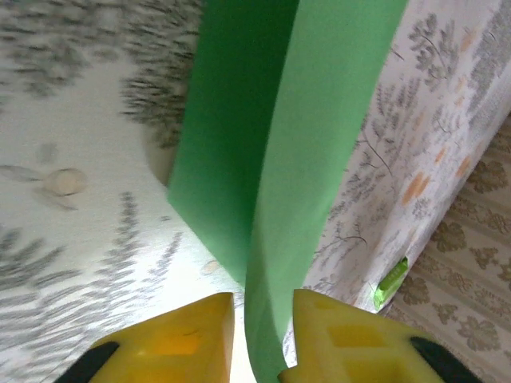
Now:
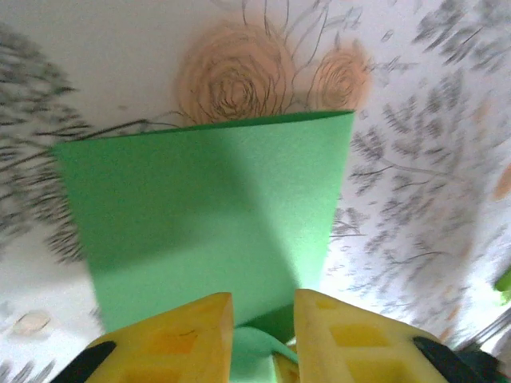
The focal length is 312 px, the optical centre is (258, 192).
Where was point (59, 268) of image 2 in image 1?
[119, 120]
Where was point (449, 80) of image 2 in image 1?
[412, 83]
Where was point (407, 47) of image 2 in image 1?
[405, 38]
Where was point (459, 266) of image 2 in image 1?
[368, 259]
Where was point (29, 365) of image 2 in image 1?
[37, 245]
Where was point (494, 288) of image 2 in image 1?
[377, 287]
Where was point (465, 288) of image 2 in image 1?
[364, 281]
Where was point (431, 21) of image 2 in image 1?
[419, 28]
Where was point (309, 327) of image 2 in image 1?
on the gripper
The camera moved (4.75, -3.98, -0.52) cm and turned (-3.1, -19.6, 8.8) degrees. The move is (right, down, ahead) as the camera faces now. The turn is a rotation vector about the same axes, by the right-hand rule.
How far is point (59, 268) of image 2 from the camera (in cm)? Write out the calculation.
Same point in image 1: (119, 120)
Lens distortion: small
With the camera's turn undone = (119, 120) rotated by (3.1, 19.6, -8.8) degrees = (223, 122)
Disparity in x = 223 - 59 = 164 px
Pixels from centre = 223 - 258 = -35 px
Depth = (focal length · move right - pixels from centre · move ahead) / disparity = (312 · 4.75 - (-35) · (-0.52)) / 164 = (1482 - 18.2) / 164 = 1463.8 / 164 = 8.9 cm
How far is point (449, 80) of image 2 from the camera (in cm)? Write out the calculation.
Same point in image 1: (412, 83)
Lens distortion: small
With the camera's turn undone = (412, 83) rotated by (3.1, 19.6, -8.8) degrees = (557, -9)
Disparity in x = 557 - 449 = 108 px
Pixels from centre = 557 - 258 = 299 px
Depth = (focal length · move right - pixels from centre · move ahead) / disparity = (312 · 4.75 - 299 · (-0.52)) / 108 = (1482 - (-155.48)) / 108 = 1637.48 / 108 = 15.2 cm
